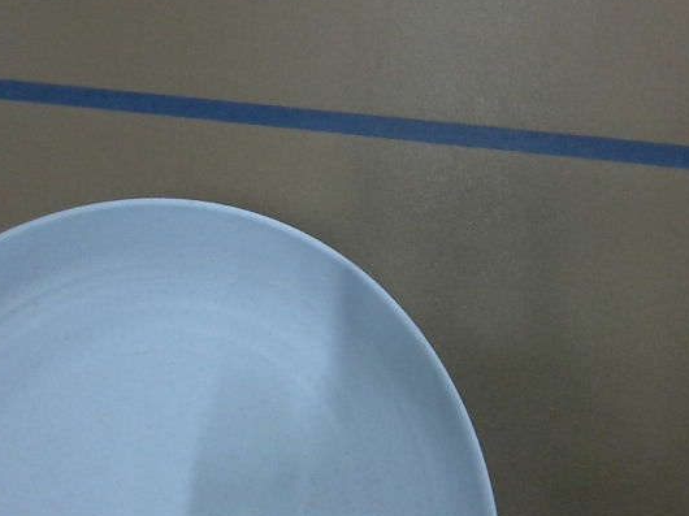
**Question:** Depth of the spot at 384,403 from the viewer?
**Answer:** 19.4 centimetres

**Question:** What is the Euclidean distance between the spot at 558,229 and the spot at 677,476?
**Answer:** 9.3 centimetres

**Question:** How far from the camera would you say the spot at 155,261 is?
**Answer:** 21.5 centimetres

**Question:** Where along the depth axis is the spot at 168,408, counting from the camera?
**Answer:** 20.7 centimetres

